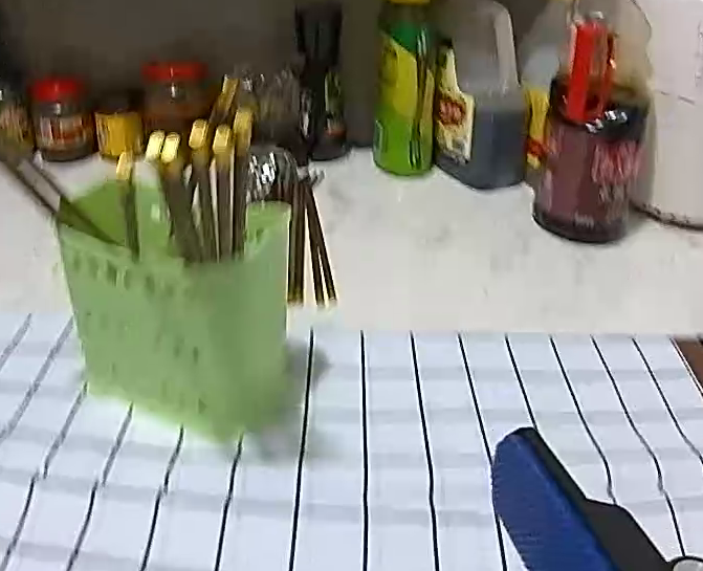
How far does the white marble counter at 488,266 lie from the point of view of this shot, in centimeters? 62.3 cm
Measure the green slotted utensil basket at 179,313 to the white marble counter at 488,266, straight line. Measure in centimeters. 35.2 cm
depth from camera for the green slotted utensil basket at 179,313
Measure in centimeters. 36.2 cm
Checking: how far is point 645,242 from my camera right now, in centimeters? 68.7 cm
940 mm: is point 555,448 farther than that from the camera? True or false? false
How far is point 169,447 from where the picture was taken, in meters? 0.394 m
